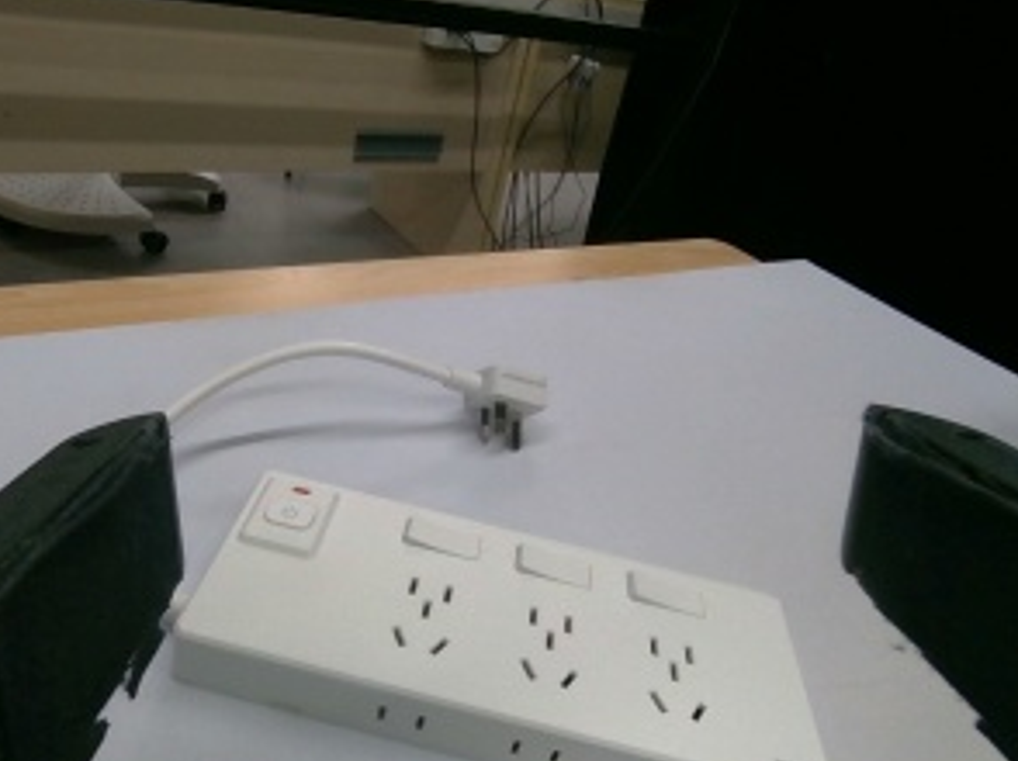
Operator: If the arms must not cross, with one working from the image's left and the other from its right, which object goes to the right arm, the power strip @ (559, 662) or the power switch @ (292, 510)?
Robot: the power strip
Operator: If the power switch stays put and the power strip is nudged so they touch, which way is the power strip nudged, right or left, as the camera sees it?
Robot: left
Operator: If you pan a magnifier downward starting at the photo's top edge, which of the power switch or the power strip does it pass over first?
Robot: the power switch
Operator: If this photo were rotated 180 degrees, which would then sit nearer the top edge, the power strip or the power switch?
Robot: the power strip
